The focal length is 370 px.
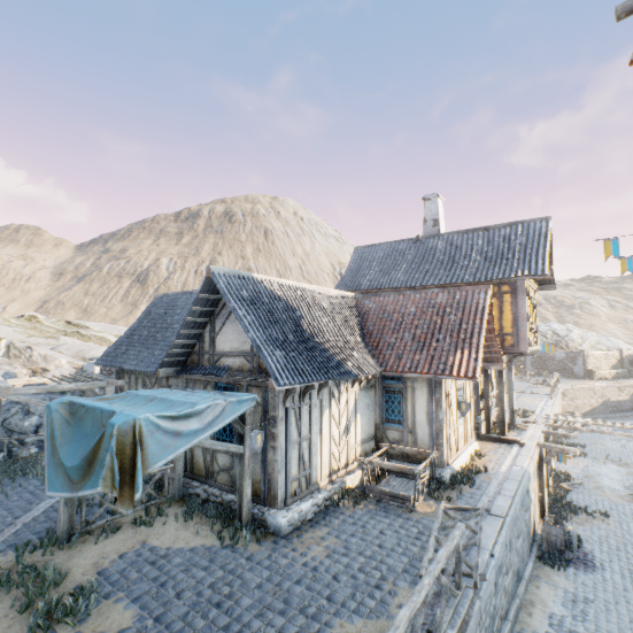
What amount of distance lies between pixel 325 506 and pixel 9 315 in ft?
261

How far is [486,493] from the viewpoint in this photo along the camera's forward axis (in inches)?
422

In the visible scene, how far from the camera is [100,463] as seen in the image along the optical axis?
6640mm

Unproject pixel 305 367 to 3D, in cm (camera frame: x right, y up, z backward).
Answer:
(-30, -131, -959)

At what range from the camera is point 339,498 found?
10.1 m

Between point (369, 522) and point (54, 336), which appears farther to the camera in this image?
point (54, 336)

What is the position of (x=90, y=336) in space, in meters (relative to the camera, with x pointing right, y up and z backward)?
(-17.62, -1.51, -28.73)

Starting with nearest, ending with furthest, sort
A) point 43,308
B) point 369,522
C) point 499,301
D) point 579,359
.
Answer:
point 369,522 → point 499,301 → point 579,359 → point 43,308

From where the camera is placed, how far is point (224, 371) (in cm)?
1045

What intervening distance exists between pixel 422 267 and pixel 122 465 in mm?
15763

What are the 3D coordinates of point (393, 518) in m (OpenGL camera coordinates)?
(1.94, -5.08, -9.40)

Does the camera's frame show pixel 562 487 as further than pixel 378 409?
Yes

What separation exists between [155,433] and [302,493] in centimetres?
448

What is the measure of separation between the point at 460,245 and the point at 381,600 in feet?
51.5

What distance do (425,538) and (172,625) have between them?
17.7 ft

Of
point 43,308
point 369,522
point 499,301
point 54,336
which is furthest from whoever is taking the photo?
point 43,308

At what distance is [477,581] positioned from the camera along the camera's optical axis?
662cm

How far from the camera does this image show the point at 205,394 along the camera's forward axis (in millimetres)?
9004

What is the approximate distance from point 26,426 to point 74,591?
1126 centimetres

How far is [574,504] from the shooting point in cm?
1676

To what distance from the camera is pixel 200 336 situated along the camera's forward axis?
11358 millimetres

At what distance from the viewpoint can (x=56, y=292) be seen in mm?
76047

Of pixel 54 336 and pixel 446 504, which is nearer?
pixel 446 504
